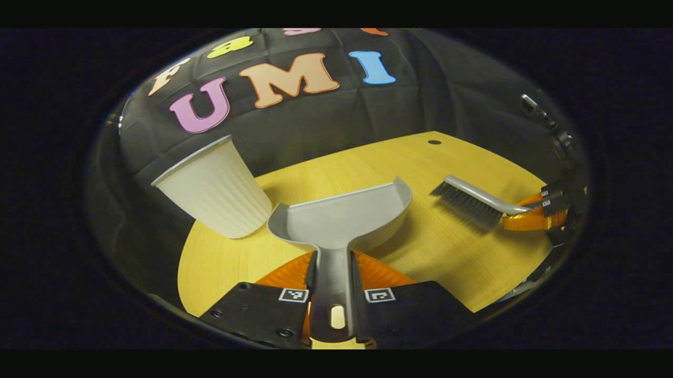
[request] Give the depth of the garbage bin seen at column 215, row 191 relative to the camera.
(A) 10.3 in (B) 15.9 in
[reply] A
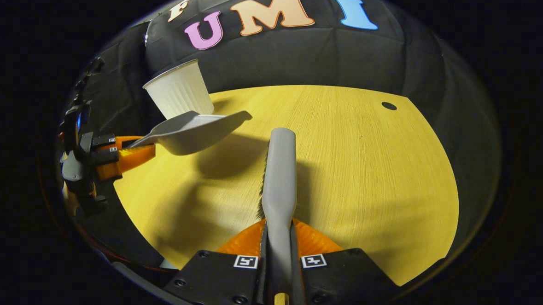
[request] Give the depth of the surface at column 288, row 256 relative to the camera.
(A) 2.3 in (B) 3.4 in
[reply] B
